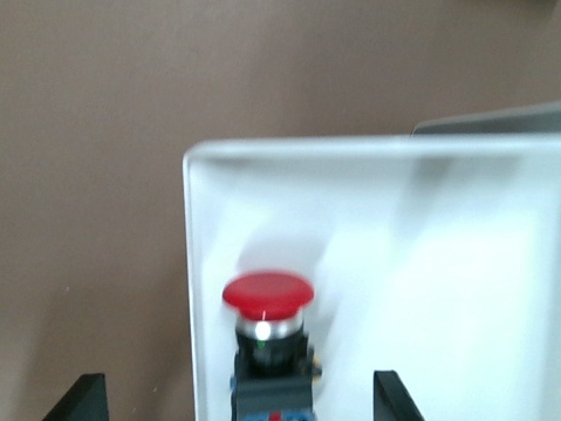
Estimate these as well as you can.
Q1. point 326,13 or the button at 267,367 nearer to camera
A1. the button at 267,367

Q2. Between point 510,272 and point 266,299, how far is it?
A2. about 11.8 centimeters

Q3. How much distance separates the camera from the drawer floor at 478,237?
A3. about 20.9 centimeters

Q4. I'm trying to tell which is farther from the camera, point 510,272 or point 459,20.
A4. point 459,20

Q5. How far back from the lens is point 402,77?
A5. about 35.2 centimeters

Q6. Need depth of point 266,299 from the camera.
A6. about 17.8 centimeters

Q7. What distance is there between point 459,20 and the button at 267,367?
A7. about 30.0 centimeters

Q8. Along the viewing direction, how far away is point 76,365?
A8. about 36.2 centimeters

